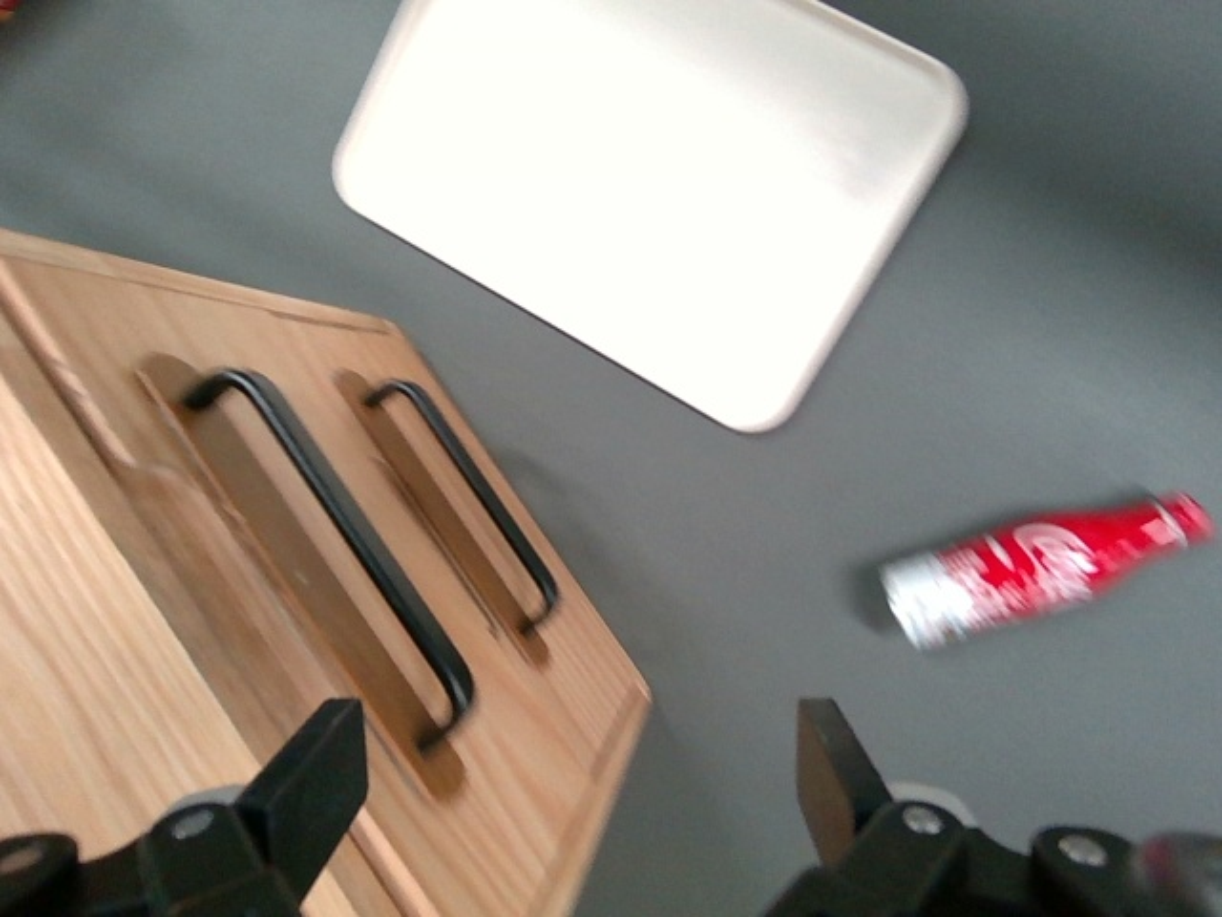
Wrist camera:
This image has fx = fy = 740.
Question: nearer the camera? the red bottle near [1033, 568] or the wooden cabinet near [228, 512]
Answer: The wooden cabinet

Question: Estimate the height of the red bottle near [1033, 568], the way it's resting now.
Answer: About 0.048 m

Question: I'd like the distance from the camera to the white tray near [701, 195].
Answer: About 0.505 m

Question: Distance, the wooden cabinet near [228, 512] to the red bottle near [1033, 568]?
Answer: About 0.436 m

